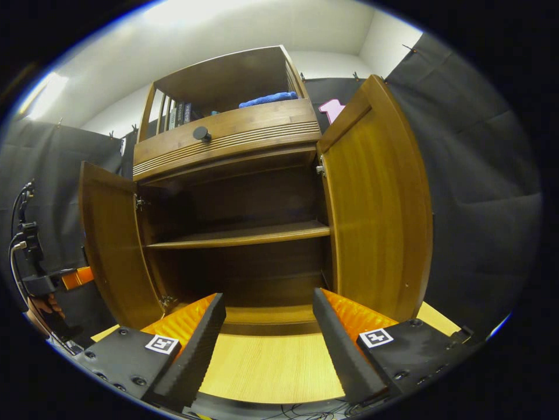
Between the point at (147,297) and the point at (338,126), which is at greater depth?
the point at (147,297)
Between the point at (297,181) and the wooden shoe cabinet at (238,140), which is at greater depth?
the point at (297,181)
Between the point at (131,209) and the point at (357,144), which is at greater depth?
the point at (131,209)
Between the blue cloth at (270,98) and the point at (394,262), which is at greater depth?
the blue cloth at (270,98)
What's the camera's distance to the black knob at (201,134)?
400 millimeters
